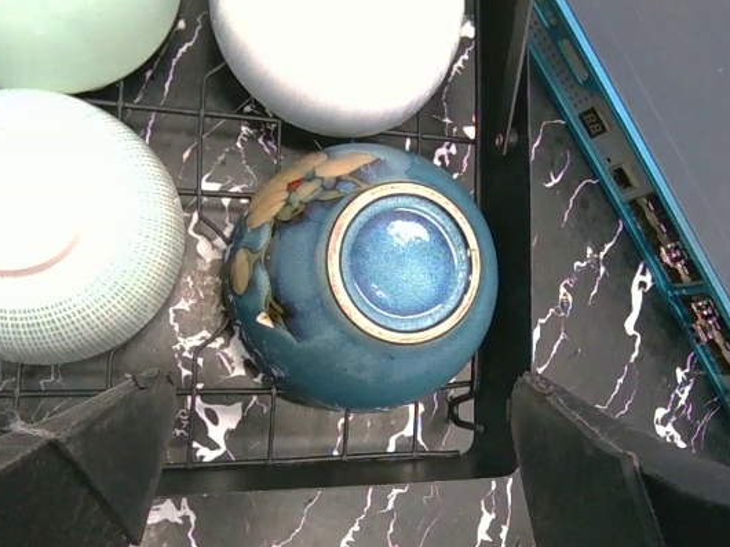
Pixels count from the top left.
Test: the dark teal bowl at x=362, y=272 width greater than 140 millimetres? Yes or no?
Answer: no
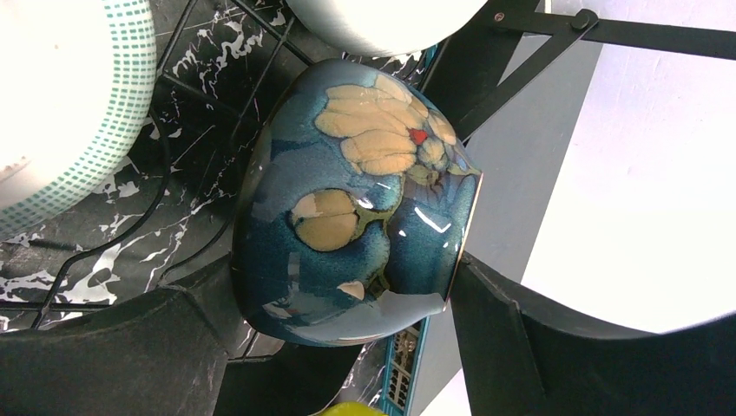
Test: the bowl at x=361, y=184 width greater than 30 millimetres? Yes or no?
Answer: yes
